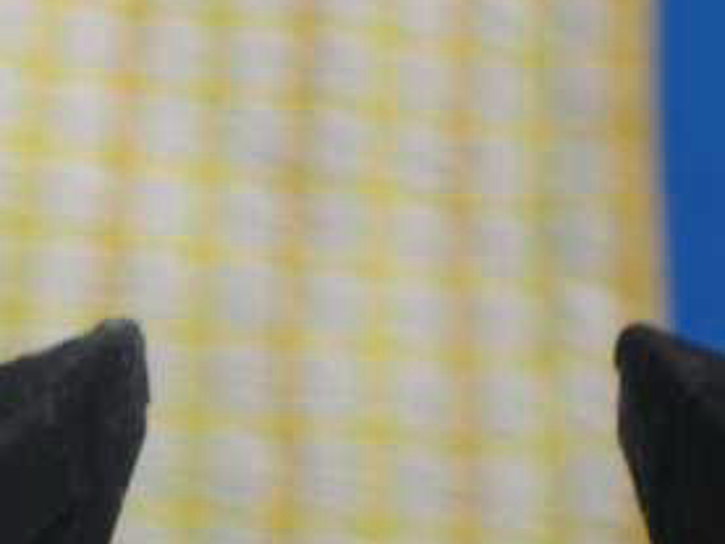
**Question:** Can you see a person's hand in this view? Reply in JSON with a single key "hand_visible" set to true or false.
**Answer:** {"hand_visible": false}

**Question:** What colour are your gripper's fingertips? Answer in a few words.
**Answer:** Black or very dark grey

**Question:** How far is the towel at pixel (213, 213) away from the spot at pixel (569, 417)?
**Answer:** 0.062 metres

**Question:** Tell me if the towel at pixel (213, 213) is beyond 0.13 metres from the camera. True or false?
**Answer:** true

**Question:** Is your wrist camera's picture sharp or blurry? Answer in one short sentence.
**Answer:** The picture is blurry, with soft edges and little fine detail.

